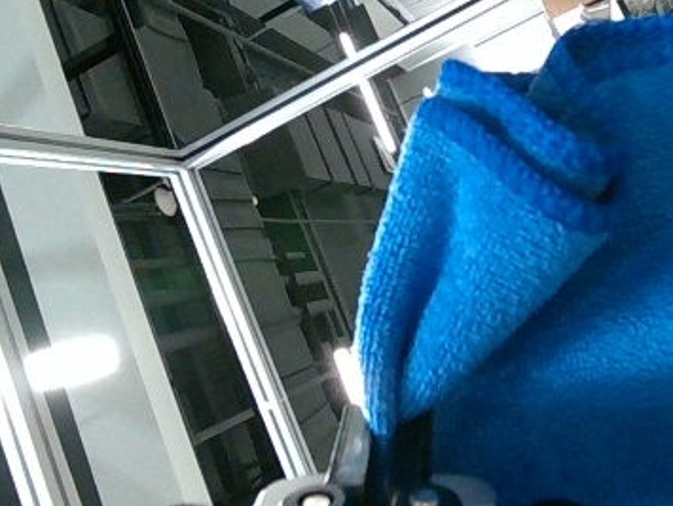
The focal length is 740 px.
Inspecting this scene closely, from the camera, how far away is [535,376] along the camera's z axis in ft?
0.502

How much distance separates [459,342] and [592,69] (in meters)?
0.065

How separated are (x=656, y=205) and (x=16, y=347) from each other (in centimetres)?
90.3

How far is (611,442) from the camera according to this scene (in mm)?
148

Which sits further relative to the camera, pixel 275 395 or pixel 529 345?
pixel 275 395

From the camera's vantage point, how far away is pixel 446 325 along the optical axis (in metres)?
0.140

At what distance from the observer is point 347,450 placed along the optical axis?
14.2 centimetres

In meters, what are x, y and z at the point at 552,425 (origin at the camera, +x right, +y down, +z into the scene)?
(0.045, 0.036, 0.152)

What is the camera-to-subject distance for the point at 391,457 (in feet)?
0.459

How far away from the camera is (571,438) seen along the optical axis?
0.150 meters

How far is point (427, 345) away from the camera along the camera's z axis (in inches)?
5.59

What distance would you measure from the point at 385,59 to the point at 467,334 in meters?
1.201

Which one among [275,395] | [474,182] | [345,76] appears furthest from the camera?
[275,395]

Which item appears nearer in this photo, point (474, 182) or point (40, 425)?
point (474, 182)

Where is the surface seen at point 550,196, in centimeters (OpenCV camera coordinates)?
(3.9, -1.0, 12.9)

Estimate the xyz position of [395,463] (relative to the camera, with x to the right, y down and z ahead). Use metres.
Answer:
(0.011, 0.038, 0.137)

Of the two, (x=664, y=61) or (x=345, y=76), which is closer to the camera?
(x=664, y=61)

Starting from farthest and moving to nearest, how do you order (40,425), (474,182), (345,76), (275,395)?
(275,395)
(345,76)
(40,425)
(474,182)

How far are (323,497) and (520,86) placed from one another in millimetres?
89

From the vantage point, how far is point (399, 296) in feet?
0.463

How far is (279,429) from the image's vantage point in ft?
4.890

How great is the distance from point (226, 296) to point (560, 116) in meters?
1.381
